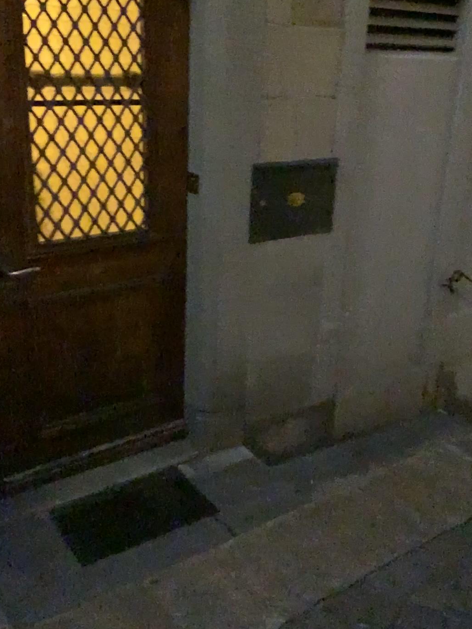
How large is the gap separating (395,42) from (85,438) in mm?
2304

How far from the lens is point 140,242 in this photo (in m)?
3.08

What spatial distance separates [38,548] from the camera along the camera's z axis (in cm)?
280

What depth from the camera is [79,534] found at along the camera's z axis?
2.90 metres

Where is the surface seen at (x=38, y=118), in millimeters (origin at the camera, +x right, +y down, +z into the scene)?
(-725, -717, 2665)

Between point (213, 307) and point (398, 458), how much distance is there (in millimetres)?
1031

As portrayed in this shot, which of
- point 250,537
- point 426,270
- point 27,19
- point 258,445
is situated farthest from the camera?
point 426,270

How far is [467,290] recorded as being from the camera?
4.30 meters

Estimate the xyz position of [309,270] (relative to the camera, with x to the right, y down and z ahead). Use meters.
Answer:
(0.35, -0.21, 3.46)

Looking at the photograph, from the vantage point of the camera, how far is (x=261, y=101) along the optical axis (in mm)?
2973

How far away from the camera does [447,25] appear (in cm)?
352

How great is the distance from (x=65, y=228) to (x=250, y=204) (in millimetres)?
786

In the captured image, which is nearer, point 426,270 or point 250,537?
point 250,537

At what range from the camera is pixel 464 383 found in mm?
4594

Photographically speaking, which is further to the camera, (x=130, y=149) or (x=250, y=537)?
(x=130, y=149)

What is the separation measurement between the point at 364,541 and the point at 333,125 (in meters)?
1.86

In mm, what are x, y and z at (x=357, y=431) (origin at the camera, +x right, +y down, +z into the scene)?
(661, 631, 4005)

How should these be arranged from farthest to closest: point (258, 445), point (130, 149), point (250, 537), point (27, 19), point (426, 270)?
1. point (426, 270)
2. point (258, 445)
3. point (130, 149)
4. point (27, 19)
5. point (250, 537)

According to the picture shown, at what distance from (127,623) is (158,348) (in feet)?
5.34

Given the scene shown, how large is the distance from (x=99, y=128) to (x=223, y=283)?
836 millimetres

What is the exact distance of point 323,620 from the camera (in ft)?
6.04

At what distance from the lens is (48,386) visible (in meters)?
3.06
